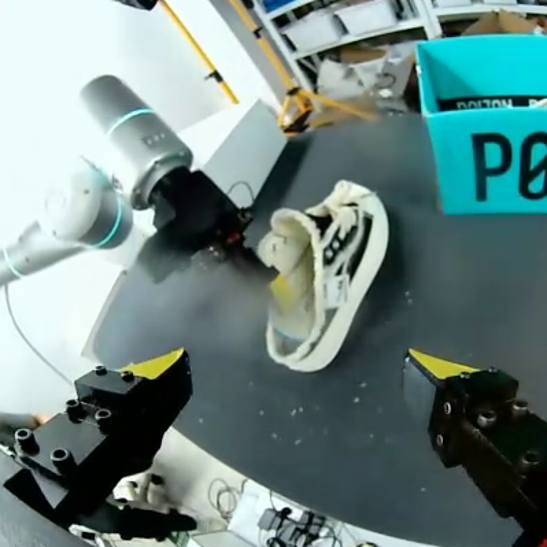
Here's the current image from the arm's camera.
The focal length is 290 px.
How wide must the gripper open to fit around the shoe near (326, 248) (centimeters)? Just about 13.7 cm.
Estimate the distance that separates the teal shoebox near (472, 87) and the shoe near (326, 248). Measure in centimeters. Somewhere around 43.3 cm.
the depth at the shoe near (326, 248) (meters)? About 0.305 m.
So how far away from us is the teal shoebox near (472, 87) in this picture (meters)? It's 0.401 m away.
